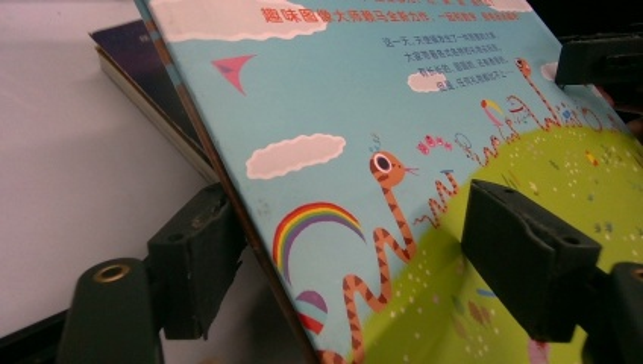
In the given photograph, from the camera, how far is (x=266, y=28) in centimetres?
9.2

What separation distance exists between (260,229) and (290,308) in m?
0.02

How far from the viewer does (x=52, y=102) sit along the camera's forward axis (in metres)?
0.14

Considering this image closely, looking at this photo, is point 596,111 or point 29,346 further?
point 596,111

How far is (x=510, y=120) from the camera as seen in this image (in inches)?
6.36

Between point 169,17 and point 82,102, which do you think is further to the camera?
point 82,102

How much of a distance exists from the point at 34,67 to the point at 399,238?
181 mm

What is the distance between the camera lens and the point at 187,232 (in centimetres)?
6.7

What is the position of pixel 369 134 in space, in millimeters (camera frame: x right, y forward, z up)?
(14, 95, 14)

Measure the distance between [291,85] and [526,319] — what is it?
0.08 meters

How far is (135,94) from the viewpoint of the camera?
155 millimetres

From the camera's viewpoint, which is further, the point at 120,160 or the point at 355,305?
the point at 120,160

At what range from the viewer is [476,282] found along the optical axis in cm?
9.3

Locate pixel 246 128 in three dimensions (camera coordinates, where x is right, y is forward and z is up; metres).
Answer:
(-0.018, 0.078, 0.013)

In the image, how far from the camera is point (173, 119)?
0.14 m

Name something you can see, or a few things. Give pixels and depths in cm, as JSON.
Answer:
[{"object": "dark purple book", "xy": [132, 52], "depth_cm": 15.8}]

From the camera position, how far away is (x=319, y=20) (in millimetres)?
106

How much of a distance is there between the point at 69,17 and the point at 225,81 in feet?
0.55
